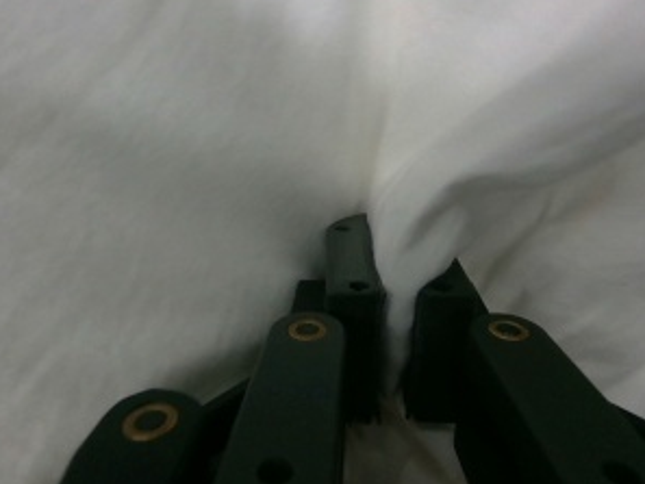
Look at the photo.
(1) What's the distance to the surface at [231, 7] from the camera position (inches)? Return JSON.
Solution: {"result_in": 5.9}
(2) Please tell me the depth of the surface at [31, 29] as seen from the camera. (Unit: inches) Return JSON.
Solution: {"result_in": 5.8}
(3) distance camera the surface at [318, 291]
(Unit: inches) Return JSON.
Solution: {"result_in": 3.9}
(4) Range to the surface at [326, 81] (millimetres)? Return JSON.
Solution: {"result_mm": 148}
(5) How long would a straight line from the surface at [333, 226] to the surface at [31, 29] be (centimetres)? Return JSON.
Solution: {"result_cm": 11.6}
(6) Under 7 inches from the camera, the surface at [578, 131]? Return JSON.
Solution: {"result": true}
